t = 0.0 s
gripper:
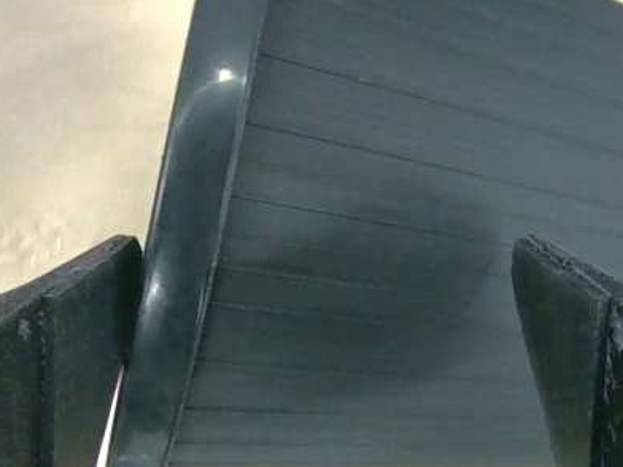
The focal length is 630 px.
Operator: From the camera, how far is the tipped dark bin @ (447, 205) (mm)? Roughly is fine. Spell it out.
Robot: One hundred seventy-five millimetres
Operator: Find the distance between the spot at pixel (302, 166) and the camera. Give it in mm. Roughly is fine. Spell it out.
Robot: One hundred sixty-one millimetres
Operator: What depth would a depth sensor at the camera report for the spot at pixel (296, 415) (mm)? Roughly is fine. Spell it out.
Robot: One hundred sixty-nine millimetres
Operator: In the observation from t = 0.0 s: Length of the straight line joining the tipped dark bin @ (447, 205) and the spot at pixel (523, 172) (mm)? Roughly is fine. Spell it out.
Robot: Twenty-nine millimetres
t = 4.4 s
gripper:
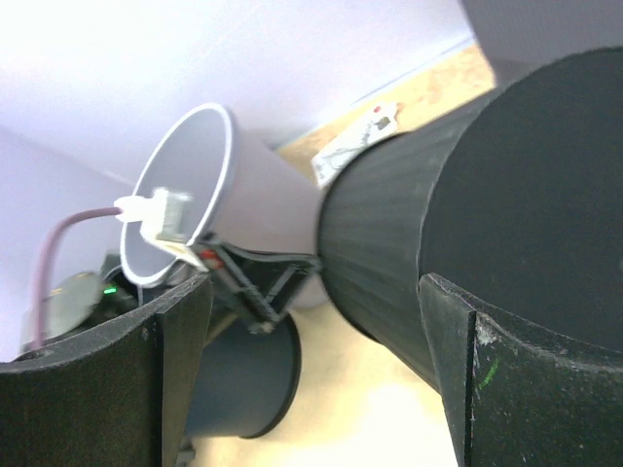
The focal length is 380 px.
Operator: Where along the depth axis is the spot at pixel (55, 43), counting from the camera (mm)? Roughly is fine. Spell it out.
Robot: Six hundred sixty-seven millimetres
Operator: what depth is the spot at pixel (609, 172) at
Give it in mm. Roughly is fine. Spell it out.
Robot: One hundred seventy-six millimetres
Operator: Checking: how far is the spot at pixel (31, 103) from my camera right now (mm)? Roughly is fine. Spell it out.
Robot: Seven hundred ninety-nine millimetres
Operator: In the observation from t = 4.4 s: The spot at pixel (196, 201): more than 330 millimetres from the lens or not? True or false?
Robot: True
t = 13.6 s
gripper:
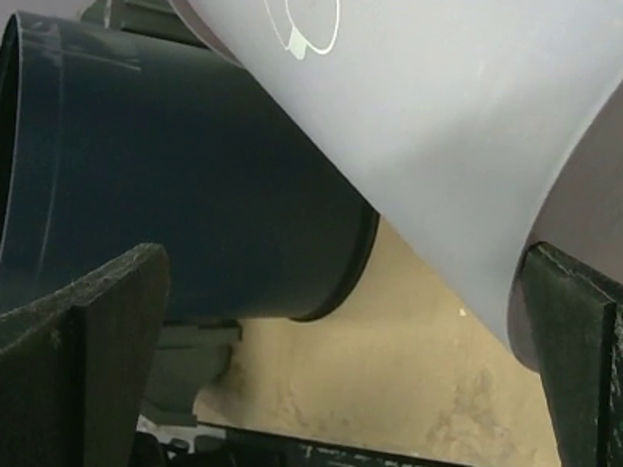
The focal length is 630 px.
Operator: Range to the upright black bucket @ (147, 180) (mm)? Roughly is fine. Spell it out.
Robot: Four hundred seven millimetres
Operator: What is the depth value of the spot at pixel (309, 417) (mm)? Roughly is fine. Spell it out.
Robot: Five hundred sixty-nine millimetres
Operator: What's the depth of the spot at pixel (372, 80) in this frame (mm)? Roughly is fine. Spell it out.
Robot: One hundred sixty-six millimetres
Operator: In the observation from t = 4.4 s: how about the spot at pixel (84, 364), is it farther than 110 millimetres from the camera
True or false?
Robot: False
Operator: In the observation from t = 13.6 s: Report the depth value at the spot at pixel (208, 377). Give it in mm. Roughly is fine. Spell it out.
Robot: Six hundred eighty-nine millimetres
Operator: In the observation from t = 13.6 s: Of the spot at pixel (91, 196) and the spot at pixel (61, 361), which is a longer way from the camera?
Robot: The spot at pixel (91, 196)
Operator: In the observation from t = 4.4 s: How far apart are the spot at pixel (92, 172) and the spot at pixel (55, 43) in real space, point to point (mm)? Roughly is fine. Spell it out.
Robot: Three hundred seventy-two millimetres
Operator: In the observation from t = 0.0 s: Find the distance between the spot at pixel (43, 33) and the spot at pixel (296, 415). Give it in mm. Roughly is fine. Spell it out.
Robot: Two hundred seventy-nine millimetres
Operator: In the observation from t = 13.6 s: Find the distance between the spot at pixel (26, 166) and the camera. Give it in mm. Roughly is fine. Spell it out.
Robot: Three hundred sixty-eight millimetres
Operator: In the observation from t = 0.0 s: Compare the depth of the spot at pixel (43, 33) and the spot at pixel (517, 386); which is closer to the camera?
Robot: The spot at pixel (517, 386)
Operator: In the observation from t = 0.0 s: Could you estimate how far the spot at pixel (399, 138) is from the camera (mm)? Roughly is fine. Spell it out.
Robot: One hundred sixty-nine millimetres
